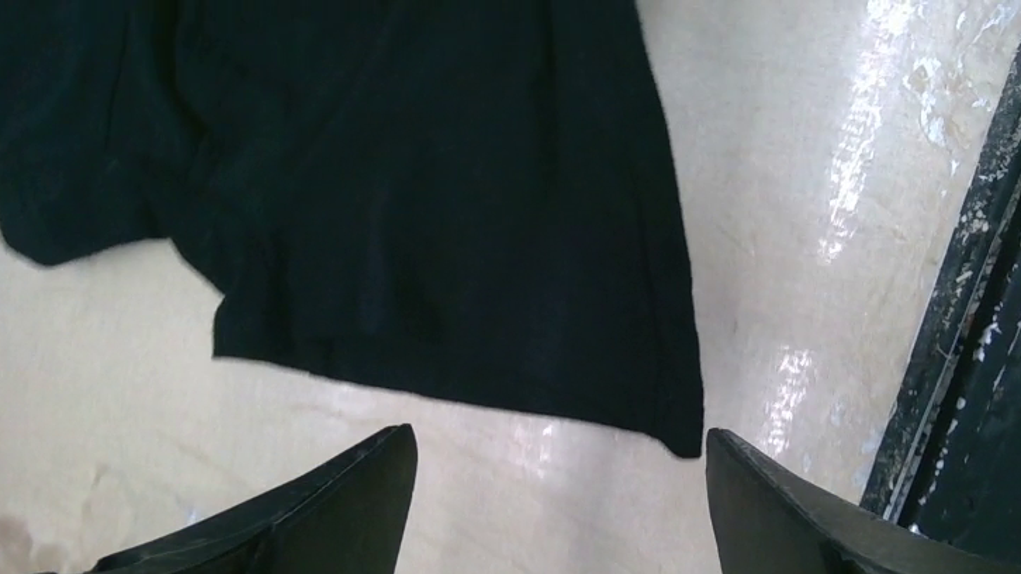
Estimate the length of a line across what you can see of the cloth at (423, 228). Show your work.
True size ~ 23.6 cm
Opposite edges: (0, 228), (682, 228)
Apparent size = 682 - 0 = 682 px
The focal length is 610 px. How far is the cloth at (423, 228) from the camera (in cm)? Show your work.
Depth = focal length * true size / apparent size = 610 * 23.6 / 682 = 21.1 cm
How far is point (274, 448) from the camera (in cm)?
23.6
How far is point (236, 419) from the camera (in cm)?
23.5
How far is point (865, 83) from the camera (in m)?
0.197
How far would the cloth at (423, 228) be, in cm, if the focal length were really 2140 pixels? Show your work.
Depth = focal length * true size / apparent size = 2140 * 23.6 / 682 = 74.1 cm
